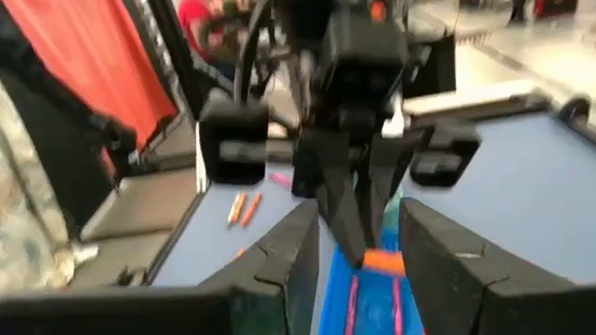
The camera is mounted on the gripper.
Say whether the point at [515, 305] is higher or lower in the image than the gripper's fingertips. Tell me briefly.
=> The point at [515, 305] is lower in the image.
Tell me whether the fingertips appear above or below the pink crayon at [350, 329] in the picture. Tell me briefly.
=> In the picture, the fingertips are above the pink crayon at [350, 329].
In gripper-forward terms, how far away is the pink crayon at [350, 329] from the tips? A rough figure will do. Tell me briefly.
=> The axial distance from the jaws to the pink crayon at [350, 329] is 19 cm.
